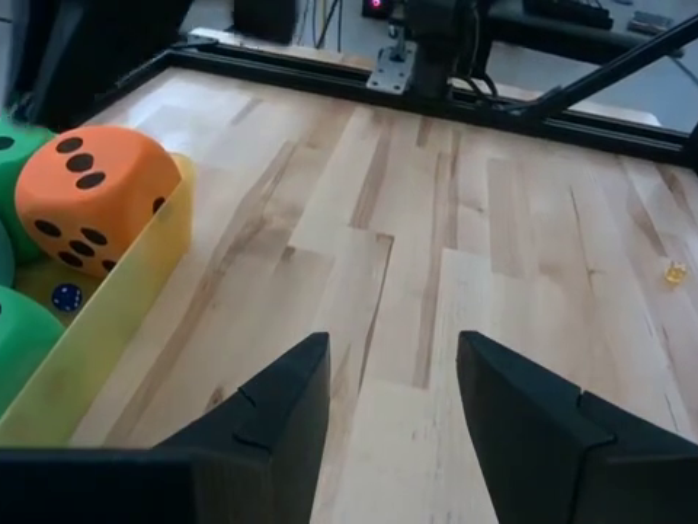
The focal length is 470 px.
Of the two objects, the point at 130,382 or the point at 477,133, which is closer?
the point at 130,382

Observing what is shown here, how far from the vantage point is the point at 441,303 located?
1.215 feet

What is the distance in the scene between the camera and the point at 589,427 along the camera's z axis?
6.3 cm

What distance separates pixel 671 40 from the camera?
0.521m

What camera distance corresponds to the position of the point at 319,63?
0.693 metres

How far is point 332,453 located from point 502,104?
0.543 m

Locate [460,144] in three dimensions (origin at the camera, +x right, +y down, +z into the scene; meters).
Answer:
(0.137, -0.144, 0.580)

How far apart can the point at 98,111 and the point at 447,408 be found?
0.497 meters

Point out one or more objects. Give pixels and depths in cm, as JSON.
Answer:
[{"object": "orange die", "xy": [95, 178], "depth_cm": 29.6}]

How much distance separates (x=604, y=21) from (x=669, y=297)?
0.699 meters

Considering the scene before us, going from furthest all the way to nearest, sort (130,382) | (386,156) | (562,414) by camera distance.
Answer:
(386,156) > (130,382) > (562,414)

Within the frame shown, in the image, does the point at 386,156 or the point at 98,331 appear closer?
the point at 98,331

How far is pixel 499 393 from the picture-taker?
0.269 feet

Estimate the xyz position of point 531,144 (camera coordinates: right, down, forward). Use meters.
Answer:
(0.236, -0.151, 0.606)

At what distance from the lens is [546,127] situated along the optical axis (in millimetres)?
615

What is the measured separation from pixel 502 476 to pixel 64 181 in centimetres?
30.8

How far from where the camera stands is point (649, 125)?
2.121ft

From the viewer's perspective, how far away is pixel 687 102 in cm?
286.8
